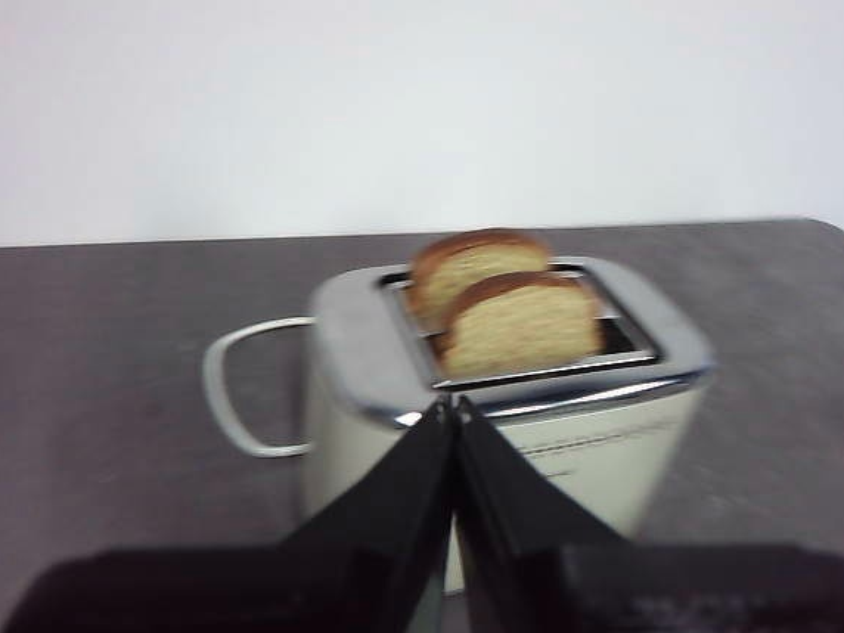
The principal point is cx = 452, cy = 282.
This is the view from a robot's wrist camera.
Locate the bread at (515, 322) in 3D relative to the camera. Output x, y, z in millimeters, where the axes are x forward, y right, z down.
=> (387, 37, 23)
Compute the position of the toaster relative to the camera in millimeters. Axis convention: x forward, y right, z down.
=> (390, 86, 81)
